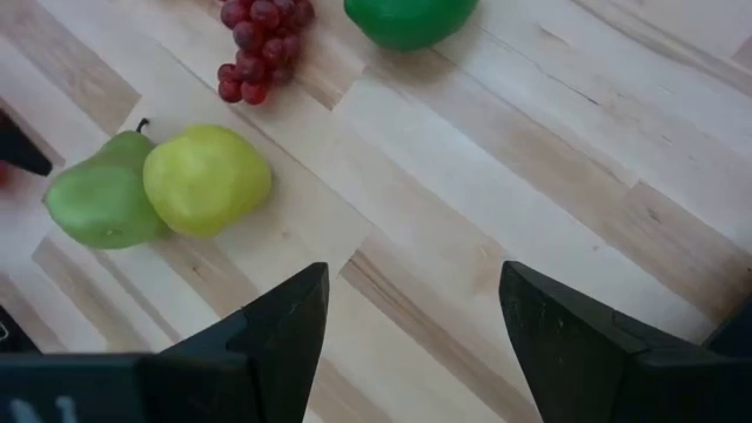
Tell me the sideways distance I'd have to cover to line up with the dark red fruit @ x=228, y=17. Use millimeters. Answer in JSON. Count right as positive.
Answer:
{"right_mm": -113}
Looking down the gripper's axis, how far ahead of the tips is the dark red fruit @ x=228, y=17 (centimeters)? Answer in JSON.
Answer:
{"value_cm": 18.8}
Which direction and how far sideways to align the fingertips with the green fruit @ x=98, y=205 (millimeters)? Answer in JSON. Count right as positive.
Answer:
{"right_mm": -201}
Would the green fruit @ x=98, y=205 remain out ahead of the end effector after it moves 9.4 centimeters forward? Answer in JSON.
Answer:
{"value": true}
